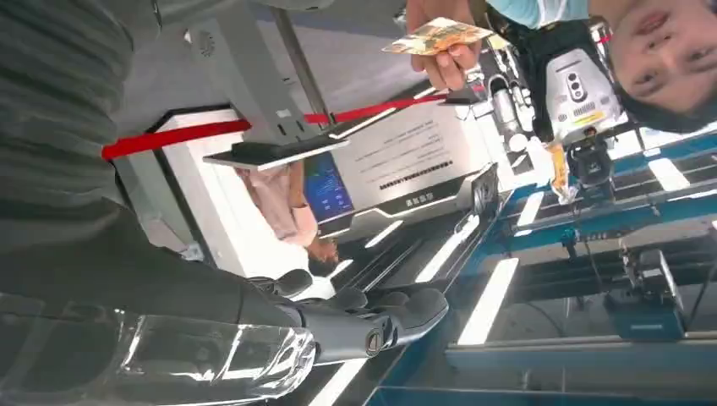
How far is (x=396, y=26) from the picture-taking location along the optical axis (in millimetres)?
3895

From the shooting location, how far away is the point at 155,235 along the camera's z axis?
1.519m

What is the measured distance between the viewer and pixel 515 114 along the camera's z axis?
1.845 m

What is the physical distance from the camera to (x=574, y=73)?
5.493 feet

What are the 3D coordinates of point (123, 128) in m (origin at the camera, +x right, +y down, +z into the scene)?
(-2.173, -0.717, 3.351)

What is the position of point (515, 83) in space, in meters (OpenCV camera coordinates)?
(0.813, -0.639, 1.886)

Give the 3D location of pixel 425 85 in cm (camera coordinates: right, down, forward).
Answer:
(139.1, -250.8, 758.7)

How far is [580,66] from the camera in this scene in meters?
1.668

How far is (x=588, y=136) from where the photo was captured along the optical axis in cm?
180.7

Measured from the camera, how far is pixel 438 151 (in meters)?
8.481

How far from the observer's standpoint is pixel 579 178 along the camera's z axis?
1.946 m

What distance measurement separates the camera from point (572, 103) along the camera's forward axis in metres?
1.707
